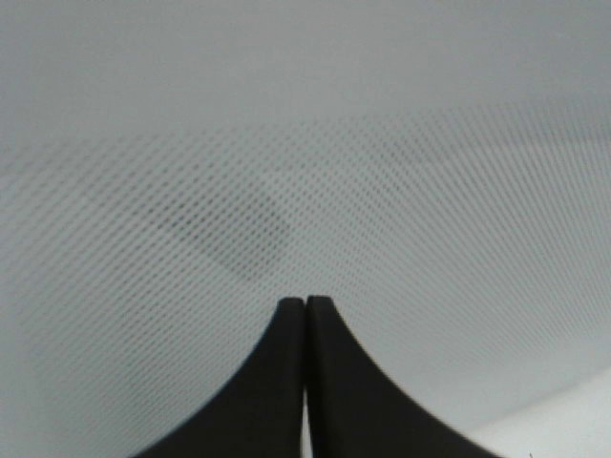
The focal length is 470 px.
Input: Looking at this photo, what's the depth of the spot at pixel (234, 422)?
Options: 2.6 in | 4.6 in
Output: 2.6 in
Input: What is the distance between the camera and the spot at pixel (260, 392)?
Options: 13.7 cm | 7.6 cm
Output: 7.6 cm
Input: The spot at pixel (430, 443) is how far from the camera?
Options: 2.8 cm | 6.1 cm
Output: 6.1 cm
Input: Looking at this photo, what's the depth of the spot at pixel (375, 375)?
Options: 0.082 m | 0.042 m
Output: 0.082 m
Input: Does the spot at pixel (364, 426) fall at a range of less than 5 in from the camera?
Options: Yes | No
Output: Yes
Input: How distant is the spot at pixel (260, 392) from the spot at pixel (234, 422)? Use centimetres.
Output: 0.9 cm
